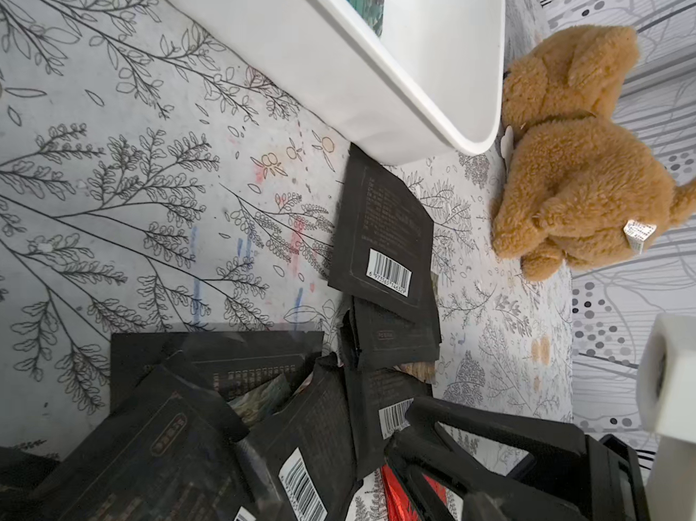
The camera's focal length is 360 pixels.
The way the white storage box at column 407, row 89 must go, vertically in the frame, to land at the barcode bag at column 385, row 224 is down.
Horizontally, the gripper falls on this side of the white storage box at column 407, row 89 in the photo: left
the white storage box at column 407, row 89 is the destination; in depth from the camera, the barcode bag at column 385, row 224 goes closer
